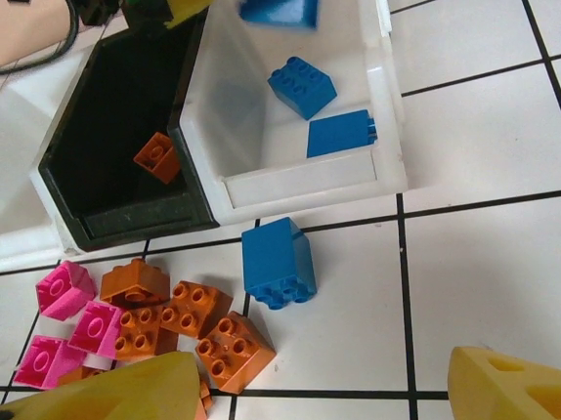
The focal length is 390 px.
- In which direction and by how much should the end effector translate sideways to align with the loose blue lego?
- About 2.1 centimeters left.
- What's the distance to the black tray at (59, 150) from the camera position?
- 27.2 centimeters from the camera.
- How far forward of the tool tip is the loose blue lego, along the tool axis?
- Something like 11.4 centimeters.
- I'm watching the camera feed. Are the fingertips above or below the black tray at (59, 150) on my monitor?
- The fingertips appear below the black tray at (59, 150) in the picture.
